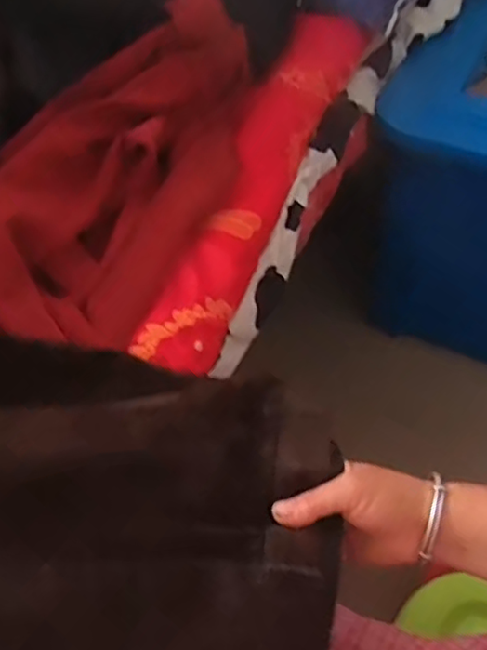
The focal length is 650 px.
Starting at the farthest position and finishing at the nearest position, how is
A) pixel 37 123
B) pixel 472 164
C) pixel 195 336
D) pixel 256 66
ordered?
pixel 472 164
pixel 256 66
pixel 37 123
pixel 195 336

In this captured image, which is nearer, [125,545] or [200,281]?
[125,545]

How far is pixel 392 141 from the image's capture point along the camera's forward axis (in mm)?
1027

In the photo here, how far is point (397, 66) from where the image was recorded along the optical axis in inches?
41.20

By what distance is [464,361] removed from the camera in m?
1.293

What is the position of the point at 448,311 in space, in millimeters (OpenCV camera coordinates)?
(428, -28, 1354)

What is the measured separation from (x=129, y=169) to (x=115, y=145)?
2.8cm

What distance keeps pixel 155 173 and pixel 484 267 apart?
738mm

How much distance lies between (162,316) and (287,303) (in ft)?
2.689

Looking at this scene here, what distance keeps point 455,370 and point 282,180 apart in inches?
27.80

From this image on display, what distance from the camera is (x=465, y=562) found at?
0.440 m

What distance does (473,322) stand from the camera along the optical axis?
1357 millimetres

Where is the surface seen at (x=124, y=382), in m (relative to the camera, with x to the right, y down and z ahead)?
(-0.097, 0.047, 0.533)

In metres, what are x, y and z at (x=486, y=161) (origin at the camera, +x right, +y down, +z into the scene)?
(0.353, -0.237, 0.951)

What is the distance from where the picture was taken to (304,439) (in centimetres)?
48.4

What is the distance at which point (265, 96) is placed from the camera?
32.97 inches

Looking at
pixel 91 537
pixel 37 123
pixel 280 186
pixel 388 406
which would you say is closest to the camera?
pixel 91 537

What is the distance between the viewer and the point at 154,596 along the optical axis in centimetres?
39.5

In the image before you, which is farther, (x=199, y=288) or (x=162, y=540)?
(x=199, y=288)

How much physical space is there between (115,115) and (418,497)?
1.661 feet

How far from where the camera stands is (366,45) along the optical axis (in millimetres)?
964

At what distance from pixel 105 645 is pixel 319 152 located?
64.7 cm

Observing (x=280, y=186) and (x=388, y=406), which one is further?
(x=388, y=406)
